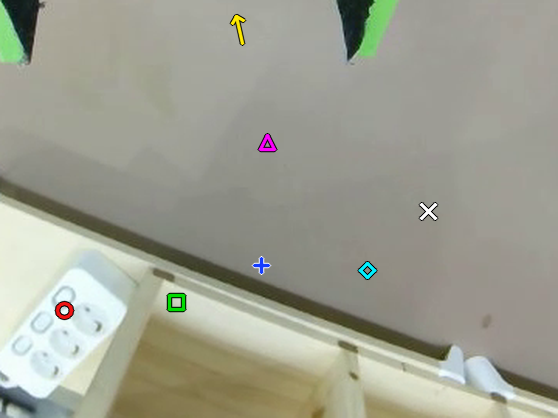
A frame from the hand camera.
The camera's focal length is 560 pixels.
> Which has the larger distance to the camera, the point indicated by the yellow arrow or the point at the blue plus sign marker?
The point at the blue plus sign marker
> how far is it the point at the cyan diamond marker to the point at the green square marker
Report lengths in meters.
0.197 m
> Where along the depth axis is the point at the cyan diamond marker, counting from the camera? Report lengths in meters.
0.571 m
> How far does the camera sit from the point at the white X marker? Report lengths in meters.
0.546 m
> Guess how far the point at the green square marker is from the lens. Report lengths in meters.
0.519 m
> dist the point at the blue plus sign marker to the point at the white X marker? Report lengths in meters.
0.177 m
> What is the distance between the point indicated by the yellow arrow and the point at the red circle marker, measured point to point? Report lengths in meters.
0.316 m
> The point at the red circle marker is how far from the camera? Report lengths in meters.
0.496 m
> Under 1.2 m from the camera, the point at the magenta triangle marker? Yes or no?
Yes
